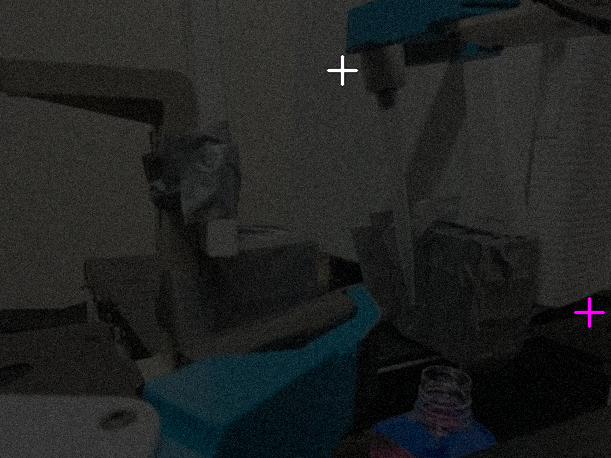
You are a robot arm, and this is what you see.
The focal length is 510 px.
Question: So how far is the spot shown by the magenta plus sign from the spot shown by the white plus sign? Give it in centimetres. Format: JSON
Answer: {"answer_cm": 42.4}

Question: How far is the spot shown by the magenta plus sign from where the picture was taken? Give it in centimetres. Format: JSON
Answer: {"answer_cm": 62.3}

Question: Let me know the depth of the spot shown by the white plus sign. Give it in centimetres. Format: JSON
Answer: {"answer_cm": 65.0}

